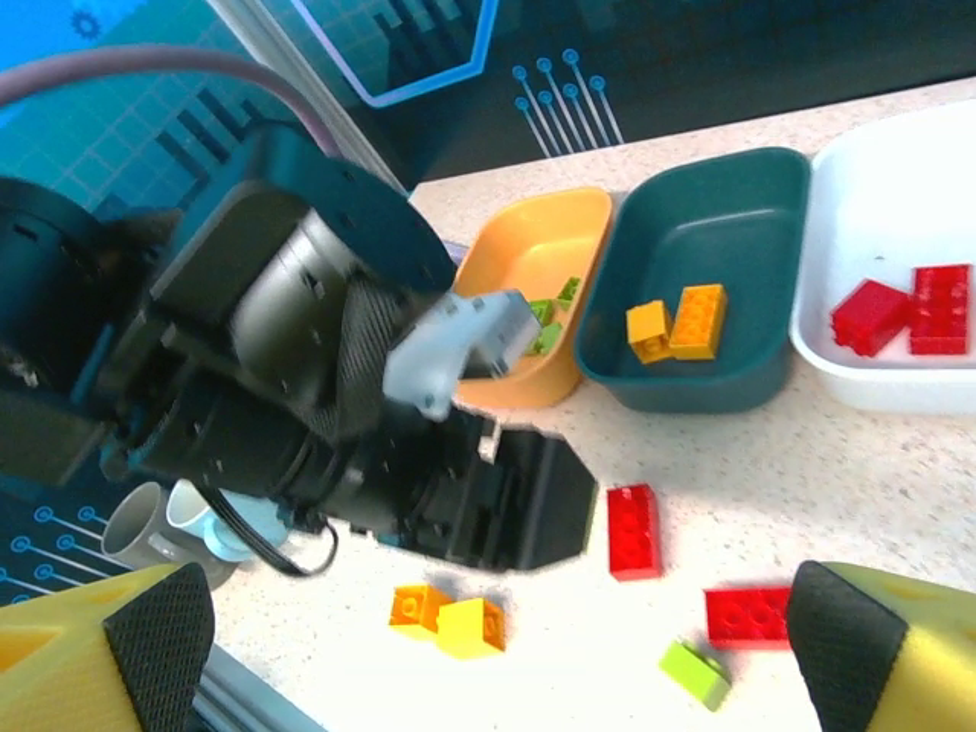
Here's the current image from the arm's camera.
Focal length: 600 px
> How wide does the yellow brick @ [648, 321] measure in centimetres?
3.6cm.
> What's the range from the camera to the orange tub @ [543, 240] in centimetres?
68.2cm.
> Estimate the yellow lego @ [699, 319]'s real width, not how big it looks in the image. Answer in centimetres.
3.8cm.
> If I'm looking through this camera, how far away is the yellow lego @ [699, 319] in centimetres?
48.6cm.
